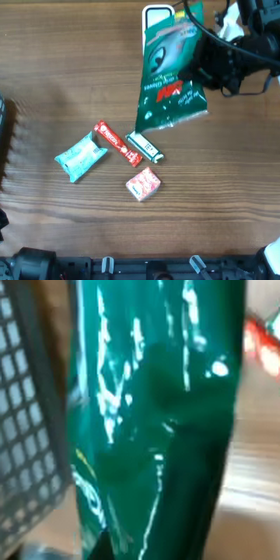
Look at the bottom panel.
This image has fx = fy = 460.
<question>For pixel (251,407) and pixel (13,400), which is farther from the camera?</question>
<answer>My answer is pixel (13,400).</answer>
<question>Could you figure out which of pixel (251,376) and pixel (20,532) is farther away?</question>
<answer>Pixel (20,532), it's more distant.</answer>
<question>Tell me: pixel (273,529) or pixel (276,342), which is nearer the camera?</question>
<answer>Pixel (276,342), by the look of it.</answer>
<question>Along the viewing direction, how far away is pixel (58,495)?</question>
<answer>0.644 m.</answer>
<question>What's the length of the vector from pixel (251,376) to pixel (13,400)?</question>
<answer>Around 0.297 m.</answer>
<question>How distant is pixel (251,407) from pixel (276,342)?</question>
<answer>The distance is about 0.077 m.</answer>
